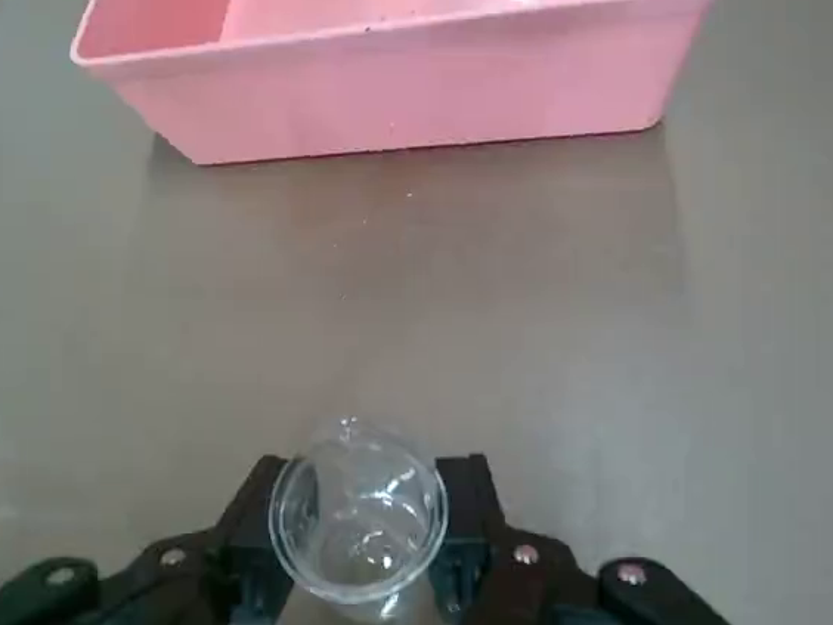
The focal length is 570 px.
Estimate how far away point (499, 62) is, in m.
0.279
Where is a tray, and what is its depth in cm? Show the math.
Position in the image: (405, 45)
Endpoints: (71, 53), (686, 53)
Apparent size = 686 - 71 = 615 px
Physical size ≈ 30.9 cm
Distance from the camera = focal length · physical size / apparent size = 570 · 30.9 / 615 = 28.6 cm
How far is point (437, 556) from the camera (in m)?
0.114
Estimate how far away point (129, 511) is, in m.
0.300
